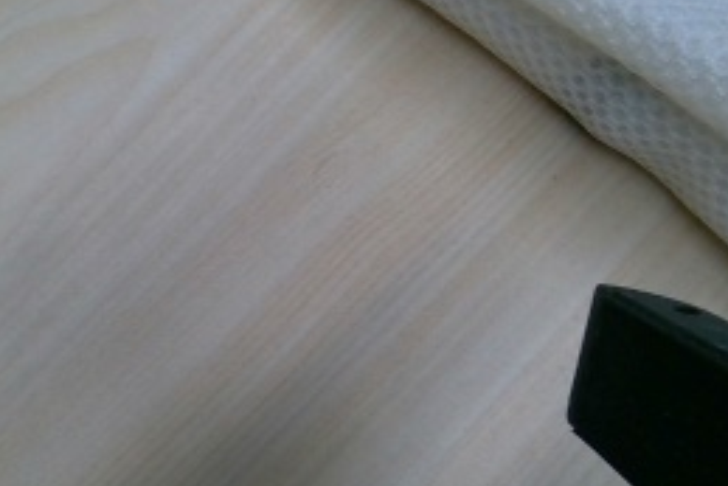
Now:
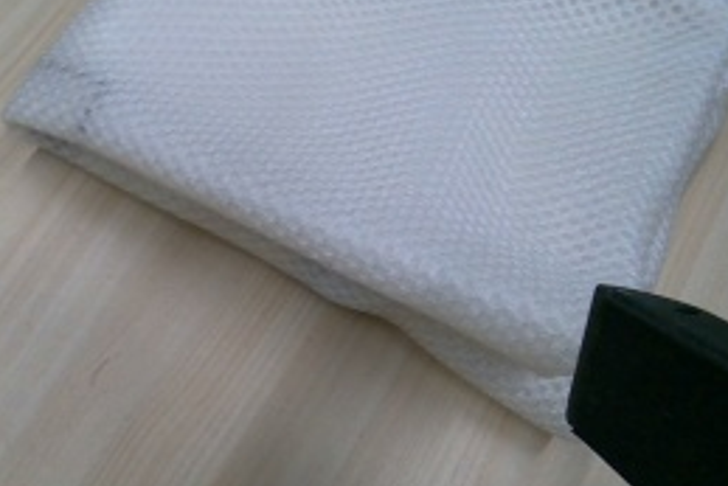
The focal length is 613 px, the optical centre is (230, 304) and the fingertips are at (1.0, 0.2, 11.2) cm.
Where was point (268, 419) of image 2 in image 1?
[500, 252]
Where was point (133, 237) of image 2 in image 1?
[380, 30]
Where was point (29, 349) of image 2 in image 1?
[252, 124]
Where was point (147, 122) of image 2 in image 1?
out of view
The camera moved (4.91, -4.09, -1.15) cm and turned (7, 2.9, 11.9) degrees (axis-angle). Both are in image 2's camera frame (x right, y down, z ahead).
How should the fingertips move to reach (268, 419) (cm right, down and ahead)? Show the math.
In image 1: (500, 252)
Lens distortion: small
With the camera's turn undone = (500, 252) rotated by (-7, -2.9, -11.9) degrees = (454, 277)
Shift in x = 454 - 268 = 186 px
Pixels from centre = 454 - 230 = 224 px
Depth = (focal length × move right - pixels from centre × move ahead) / shift = (613 × 4.91 - 224 × (-1.15)) / 186 = (3009.83 - (-257.6)) / 186 = 3267.43 / 186 = 17.6 cm
Right of the camera = (x - centre x) × depth / focal length = (268 - 230) × 17.6 / 613 = 1.1 cm
Down from the camera = (y - centre y) × depth / focal length = (419 - 304) × 17.6 / 613 = 3.3 cm
From the fingertips = (right, down, depth) - fingertips = (1.1, 3.3, 17.6) - (1.0, 0.2, 11.2) = (0.1, 3.1, 6.4) cm
Is that point where the fingertips would close? no
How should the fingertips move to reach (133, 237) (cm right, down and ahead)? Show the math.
In image 1: (380, 30)
Lens distortion: small
With the camera's turn undone = (380, 30) rotated by (-7, -2.9, -11.9) degrees = (293, 97)
Shift in x = 293 - 133 = 160 px
Pixels from centre = 293 - 230 = 63 px
Depth = (focal length × move right - pixels from centre × move ahead) / shift = (613 × 4.91 - 63 × (-1.15)) / 160 = (3009.83 - (-72.45)) / 160 = 3082.28 / 160 = 19.3 cm
Right of the camera = (x - centre x) × depth / focal length = (133 - 230) × 19.3 / 613 = -3.1 cm
Down from the camera = (y - centre y) × depth / focal length = (237 - 304) × 19.3 / 613 = -2.1 cm
From the fingertips = (right, down, depth) - fingertips = (-3.1, -2.1, 19.3) - (1.0, 0.2, 11.2) = (-4.1, -2.3, 8.1) cm
Is that point where the fingertips would close? no
